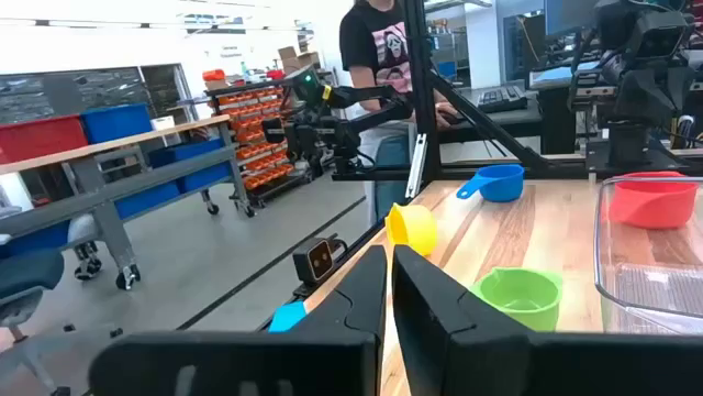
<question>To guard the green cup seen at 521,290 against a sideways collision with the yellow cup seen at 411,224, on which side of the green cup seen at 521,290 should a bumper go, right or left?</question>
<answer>left</answer>
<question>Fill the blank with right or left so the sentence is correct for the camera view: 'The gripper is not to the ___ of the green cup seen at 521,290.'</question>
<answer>right</answer>
